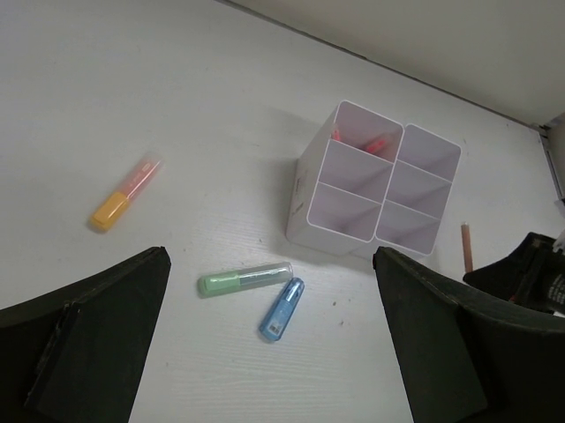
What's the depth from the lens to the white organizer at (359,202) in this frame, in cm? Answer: 43.9
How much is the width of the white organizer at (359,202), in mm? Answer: 213
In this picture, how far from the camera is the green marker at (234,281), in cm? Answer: 40.8
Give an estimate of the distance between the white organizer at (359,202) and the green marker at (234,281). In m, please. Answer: 0.184
